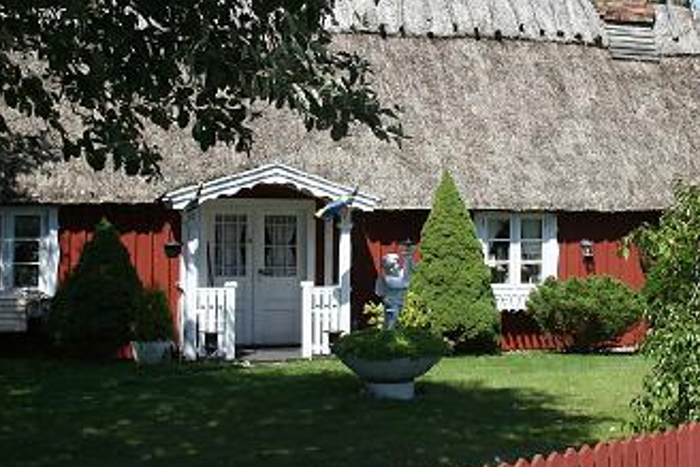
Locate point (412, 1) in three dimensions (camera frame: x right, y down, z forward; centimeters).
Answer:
(122, -453, 2609)

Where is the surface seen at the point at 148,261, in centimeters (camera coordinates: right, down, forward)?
(-313, 42, 2170)

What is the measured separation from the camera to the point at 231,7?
33.4 feet

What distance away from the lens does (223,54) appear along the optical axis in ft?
32.2

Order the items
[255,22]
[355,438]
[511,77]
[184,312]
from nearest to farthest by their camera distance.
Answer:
[255,22] → [355,438] → [184,312] → [511,77]

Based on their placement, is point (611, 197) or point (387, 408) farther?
point (611, 197)

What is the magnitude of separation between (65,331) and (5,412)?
4.60 meters

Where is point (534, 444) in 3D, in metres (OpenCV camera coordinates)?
(1.80, 2.06, 13.17)

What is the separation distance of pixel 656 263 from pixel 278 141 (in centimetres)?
1260

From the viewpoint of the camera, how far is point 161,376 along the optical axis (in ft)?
62.3

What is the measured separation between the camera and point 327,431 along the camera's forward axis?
1406 centimetres

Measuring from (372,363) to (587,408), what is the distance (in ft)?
8.45

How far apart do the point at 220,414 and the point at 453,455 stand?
12.1 feet

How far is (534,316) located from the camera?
2263 cm

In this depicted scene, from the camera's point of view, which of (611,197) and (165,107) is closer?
(165,107)

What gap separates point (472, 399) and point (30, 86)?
7.43 metres

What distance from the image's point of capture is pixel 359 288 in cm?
2279

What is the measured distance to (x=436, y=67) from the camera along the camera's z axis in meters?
25.1

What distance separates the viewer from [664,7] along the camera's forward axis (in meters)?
27.5

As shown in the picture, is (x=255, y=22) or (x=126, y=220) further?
(x=126, y=220)

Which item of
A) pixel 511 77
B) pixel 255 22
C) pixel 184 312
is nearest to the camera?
pixel 255 22

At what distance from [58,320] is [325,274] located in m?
4.55

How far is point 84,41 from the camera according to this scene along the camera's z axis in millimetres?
10153
